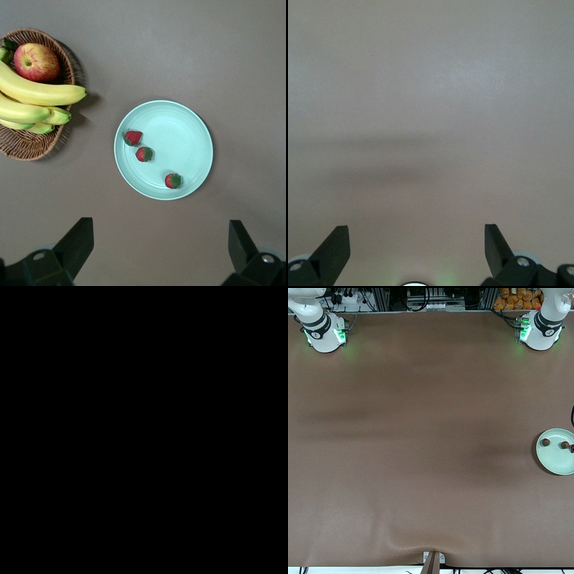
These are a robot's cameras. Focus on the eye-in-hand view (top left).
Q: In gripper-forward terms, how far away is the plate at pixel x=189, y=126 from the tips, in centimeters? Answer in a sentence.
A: The along-axis distance from the fingertips to the plate at pixel x=189, y=126 works out to 29.9 centimeters.
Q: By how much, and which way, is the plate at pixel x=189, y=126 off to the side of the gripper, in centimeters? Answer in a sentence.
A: Taken left-right from the claw, the plate at pixel x=189, y=126 is located 3.6 centimeters right.
